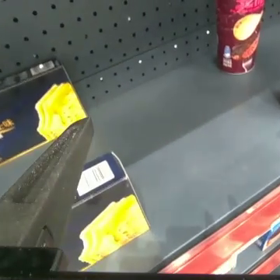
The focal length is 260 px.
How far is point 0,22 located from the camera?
12.70 inches

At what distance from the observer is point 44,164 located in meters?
0.096

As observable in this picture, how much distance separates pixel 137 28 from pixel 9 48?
181 mm

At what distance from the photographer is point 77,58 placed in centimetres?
39.4

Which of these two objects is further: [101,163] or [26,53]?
[26,53]

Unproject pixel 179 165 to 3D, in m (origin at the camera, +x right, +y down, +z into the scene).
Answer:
(0.053, 0.033, 0.335)

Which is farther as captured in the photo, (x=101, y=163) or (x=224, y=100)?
(x=224, y=100)

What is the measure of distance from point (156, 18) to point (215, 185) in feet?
0.923

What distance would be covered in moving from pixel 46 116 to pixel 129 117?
121mm

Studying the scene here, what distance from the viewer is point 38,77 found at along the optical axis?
344 mm

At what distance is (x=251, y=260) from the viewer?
0.596m

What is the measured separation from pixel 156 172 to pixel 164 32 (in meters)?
0.245

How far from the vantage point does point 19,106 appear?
1.164 feet

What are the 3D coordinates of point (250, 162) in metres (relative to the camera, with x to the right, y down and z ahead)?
(0.143, 0.029, 0.316)

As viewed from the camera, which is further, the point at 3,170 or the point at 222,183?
the point at 3,170

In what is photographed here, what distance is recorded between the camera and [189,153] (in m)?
0.345

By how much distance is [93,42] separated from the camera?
15.32 inches
